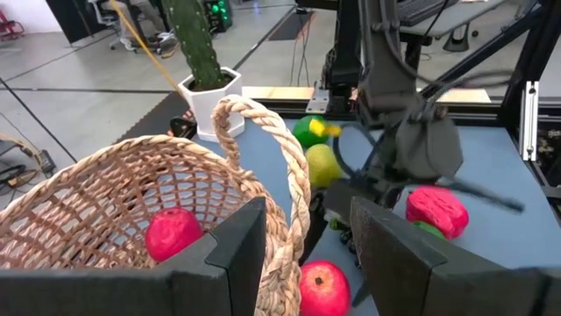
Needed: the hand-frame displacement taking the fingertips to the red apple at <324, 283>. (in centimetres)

right by 4.0, then down by 19.9, then forward by 17.2

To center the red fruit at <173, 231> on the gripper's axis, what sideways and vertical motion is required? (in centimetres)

left by 16.4, then down by 17.4

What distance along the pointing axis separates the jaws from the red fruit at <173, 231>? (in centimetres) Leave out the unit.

24.3

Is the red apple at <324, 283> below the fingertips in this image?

yes

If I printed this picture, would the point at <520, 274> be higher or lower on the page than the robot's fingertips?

lower

